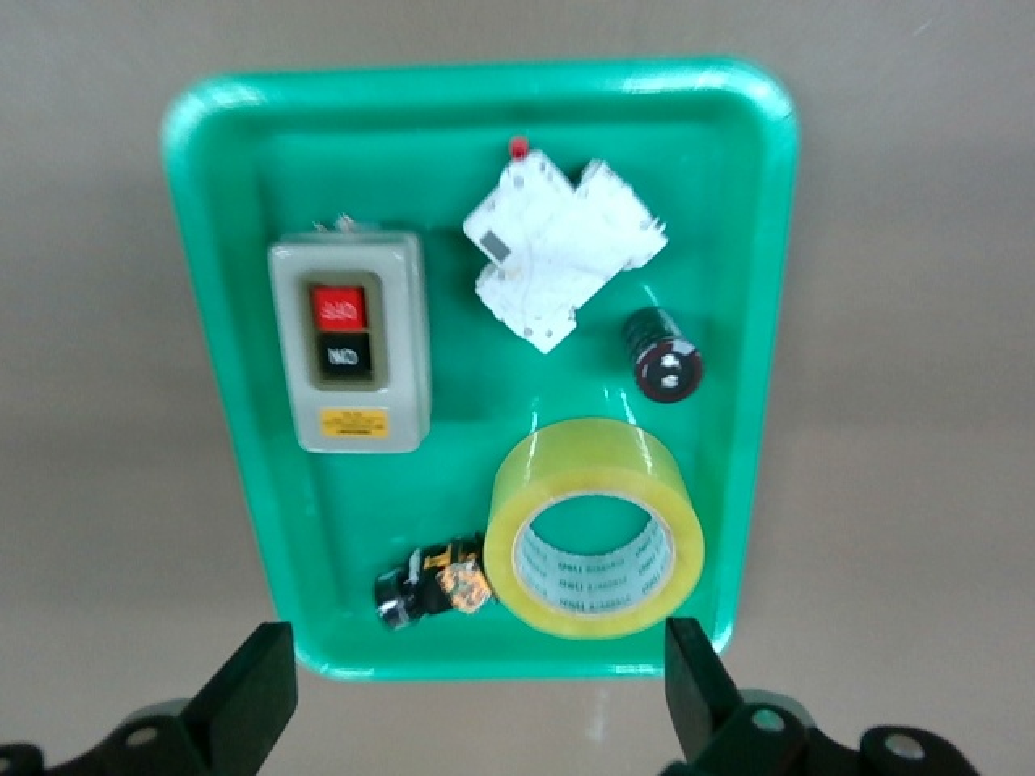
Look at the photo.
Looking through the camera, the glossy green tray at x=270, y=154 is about 0.28 meters away.
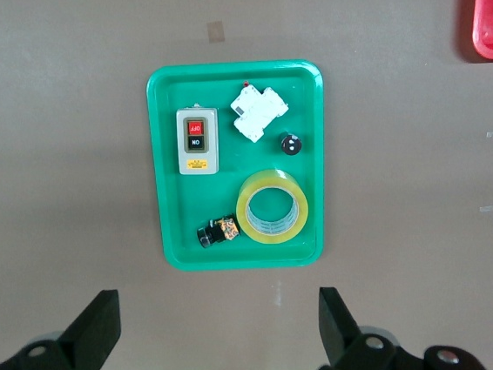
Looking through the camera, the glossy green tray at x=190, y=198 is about 0.57 meters away.
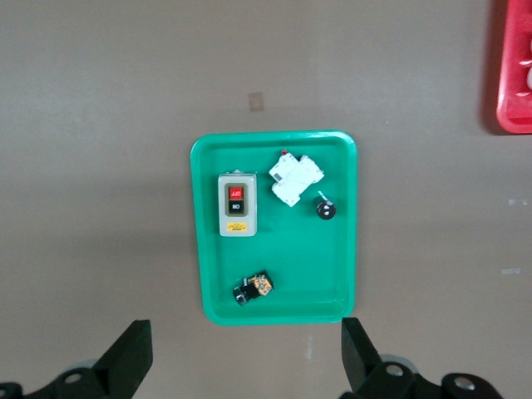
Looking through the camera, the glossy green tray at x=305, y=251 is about 0.57 meters away.
